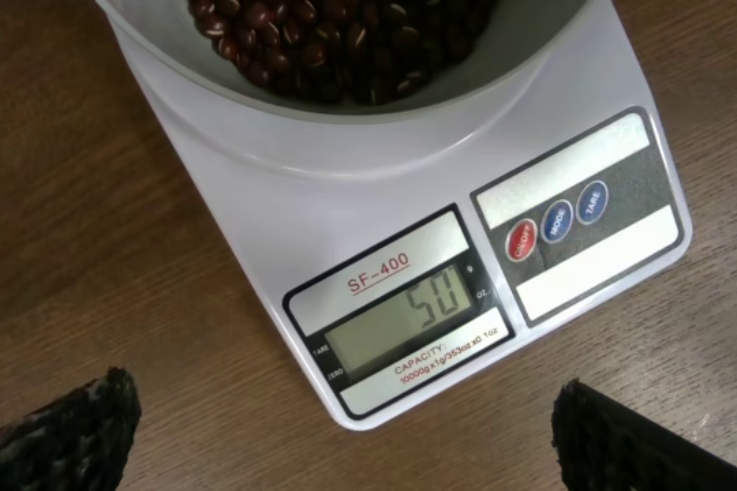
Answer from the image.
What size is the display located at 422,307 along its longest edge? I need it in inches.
About 2.0 in
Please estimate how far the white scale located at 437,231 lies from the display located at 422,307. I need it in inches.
About 1.1 in
